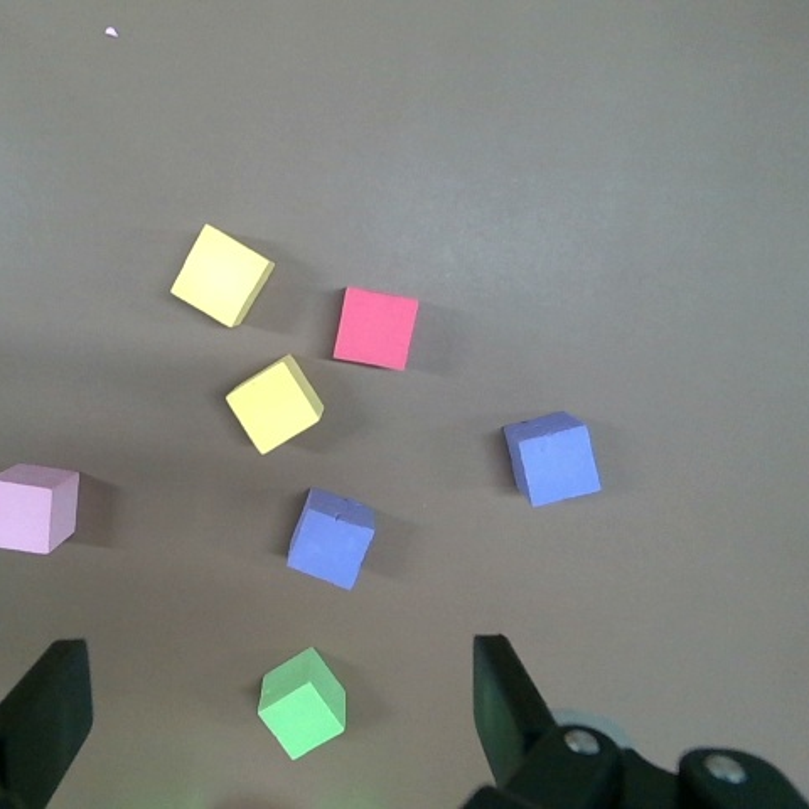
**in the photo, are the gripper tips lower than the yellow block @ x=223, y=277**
yes

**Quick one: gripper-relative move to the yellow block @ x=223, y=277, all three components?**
left by 6.9 centimeters, up by 12.2 centimeters, forward by 38.7 centimeters

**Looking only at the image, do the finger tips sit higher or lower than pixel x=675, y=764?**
higher

